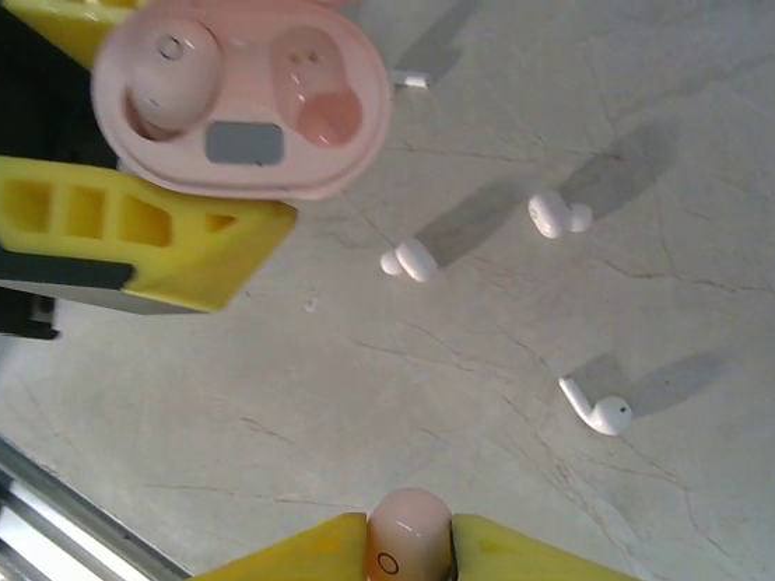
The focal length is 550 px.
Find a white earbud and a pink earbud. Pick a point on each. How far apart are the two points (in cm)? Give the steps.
White earbud: pixel (610, 416), depth ≈ 22.6 cm
Pink earbud: pixel (175, 77), depth ≈ 10.5 cm
Difference across the image ≈ 15.4 cm
Depth difference = 22.6 - 10.5 = 12.1 cm
Straight-line distance = √(difference across the image² + depth difference²) = √(15.4² + 12.1²) = 19.6 cm
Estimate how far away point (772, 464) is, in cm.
21.5
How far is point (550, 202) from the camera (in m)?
0.235
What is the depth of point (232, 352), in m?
0.298
